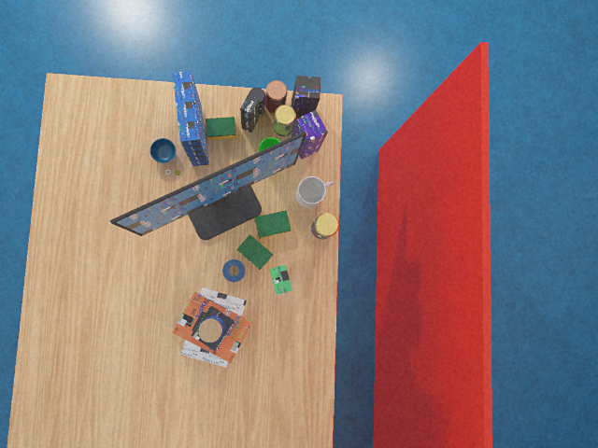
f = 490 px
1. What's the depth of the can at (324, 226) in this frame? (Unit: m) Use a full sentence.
The depth of the can at (324, 226) is 1.49 metres.
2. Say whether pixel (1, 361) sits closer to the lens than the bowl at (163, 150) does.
no
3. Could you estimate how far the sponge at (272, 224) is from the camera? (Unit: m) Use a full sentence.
The image puts the sponge at (272, 224) at a depth of 1.56 metres.
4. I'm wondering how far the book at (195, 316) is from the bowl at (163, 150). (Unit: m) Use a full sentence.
Between the bowl at (163, 150) and the book at (195, 316), the distance is 0.54 metres.
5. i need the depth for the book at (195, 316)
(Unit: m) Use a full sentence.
The image puts the book at (195, 316) at a depth of 1.50 metres.
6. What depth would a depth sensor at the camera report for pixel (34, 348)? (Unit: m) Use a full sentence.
The depth at pixel (34, 348) is 1.47 metres.
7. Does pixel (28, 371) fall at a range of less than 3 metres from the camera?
yes
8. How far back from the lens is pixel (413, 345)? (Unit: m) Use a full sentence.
Pixel (413, 345) has a depth from the camera of 1.71 metres.
